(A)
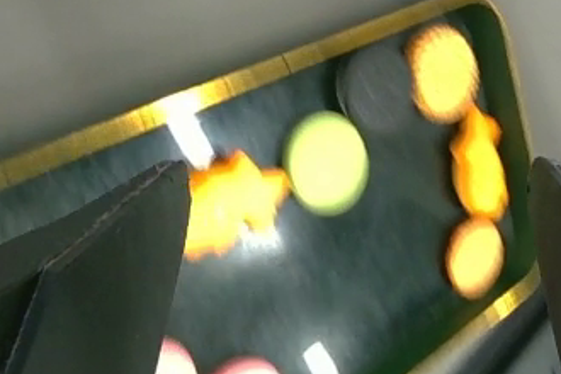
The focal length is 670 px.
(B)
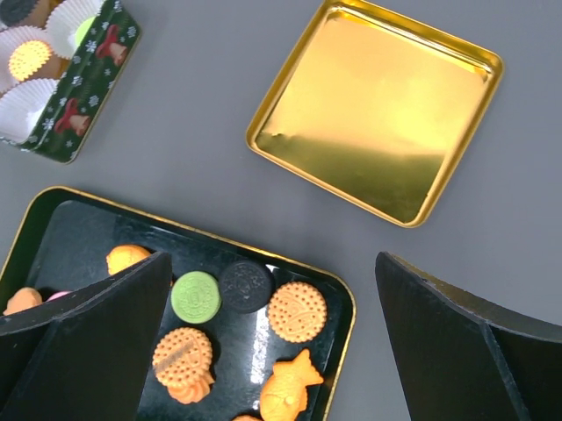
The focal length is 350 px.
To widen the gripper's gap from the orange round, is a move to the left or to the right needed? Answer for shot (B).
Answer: Right
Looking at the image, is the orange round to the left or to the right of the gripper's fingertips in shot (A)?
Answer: Right
